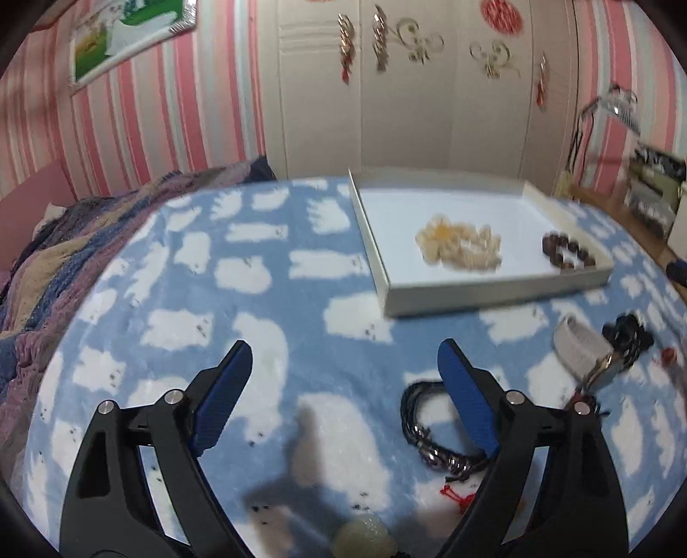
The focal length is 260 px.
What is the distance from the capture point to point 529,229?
31.5 centimetres

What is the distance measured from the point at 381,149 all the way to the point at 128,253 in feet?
3.283

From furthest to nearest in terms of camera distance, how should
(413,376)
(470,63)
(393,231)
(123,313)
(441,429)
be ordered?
(470,63)
(393,231)
(123,313)
(413,376)
(441,429)

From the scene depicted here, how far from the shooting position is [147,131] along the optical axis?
129.6cm

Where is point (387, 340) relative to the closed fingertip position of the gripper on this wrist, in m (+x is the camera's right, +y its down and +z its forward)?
(0.032, 0.014, 0.057)

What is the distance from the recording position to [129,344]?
0.168 meters

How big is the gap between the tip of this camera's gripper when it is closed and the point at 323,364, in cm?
5.0

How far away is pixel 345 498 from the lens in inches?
4.06

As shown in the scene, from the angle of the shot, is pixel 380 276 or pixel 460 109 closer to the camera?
pixel 380 276

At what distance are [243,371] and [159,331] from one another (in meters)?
0.142

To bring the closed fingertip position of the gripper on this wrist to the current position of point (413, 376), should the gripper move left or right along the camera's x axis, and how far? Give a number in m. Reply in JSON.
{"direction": "right", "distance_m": 0.047}

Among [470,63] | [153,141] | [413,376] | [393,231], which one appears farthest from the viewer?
[153,141]

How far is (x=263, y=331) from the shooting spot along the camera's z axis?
0.624 ft

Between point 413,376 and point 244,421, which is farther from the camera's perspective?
point 413,376

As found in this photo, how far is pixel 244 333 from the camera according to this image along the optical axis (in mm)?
188

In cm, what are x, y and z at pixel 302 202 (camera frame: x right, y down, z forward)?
(-5.5, -9.7, 35.0)

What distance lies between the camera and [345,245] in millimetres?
277

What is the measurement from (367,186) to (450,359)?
0.321 m

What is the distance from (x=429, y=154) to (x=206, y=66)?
145.1 centimetres

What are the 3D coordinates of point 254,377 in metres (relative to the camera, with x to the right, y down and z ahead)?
(-0.059, 0.069, 0.160)

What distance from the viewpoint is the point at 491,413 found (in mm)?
64

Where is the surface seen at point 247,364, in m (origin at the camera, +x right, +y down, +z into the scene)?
(-0.042, 0.039, 0.106)

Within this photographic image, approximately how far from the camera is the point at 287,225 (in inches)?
11.96

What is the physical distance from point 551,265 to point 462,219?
136mm

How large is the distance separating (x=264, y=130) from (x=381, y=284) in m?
1.010

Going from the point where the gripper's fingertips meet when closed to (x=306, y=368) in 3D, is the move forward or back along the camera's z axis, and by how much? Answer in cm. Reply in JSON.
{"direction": "forward", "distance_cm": 3.8}

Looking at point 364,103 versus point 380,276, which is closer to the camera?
point 380,276
